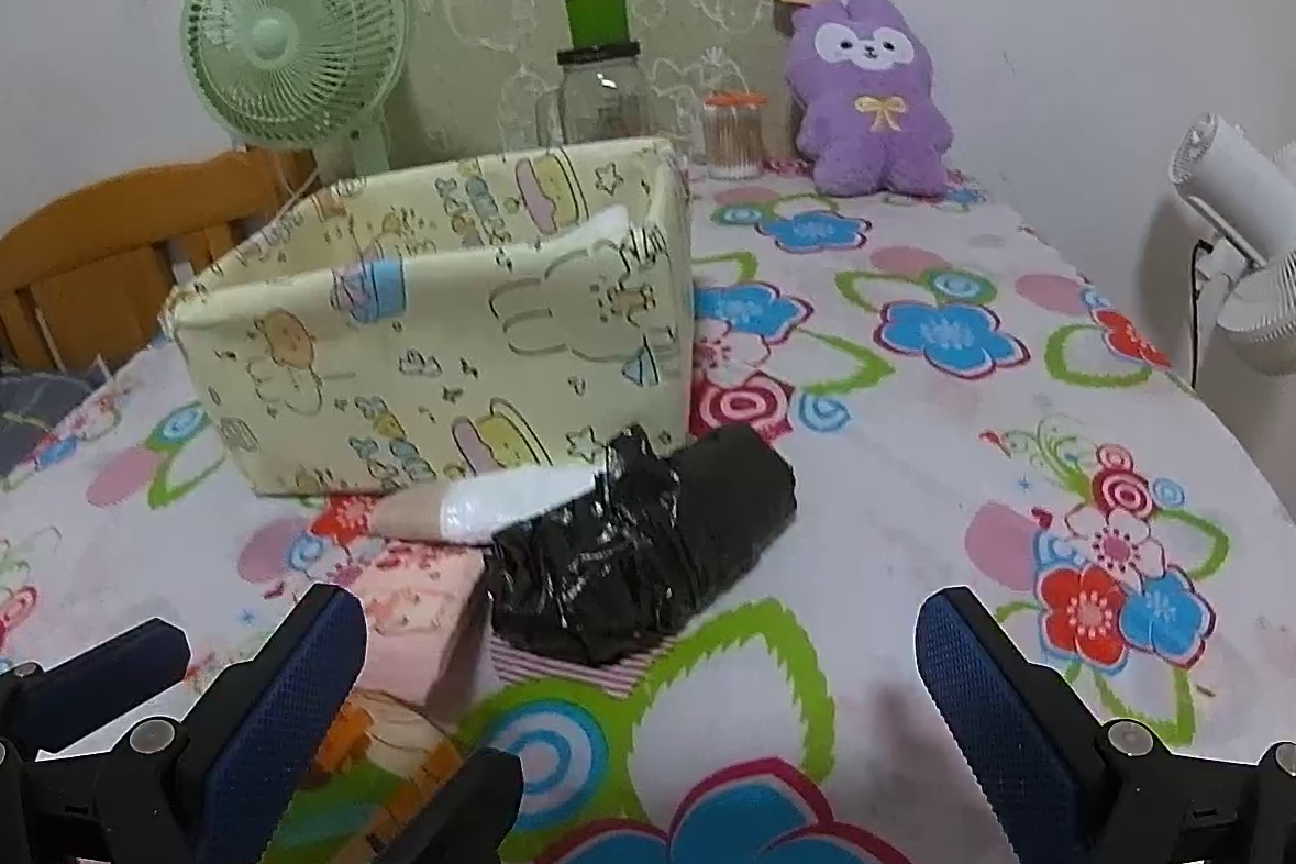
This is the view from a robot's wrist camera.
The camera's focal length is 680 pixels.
The left gripper takes the purple plush bunny and the right gripper takes the black plastic bag at (610,572), both held across their width. Which gripper is closed further, right arm or left arm?
Right arm.
Which of the black plastic bag at (610,572) or the purple plush bunny would a compact lightbox less easily hold for photographing?
The purple plush bunny.
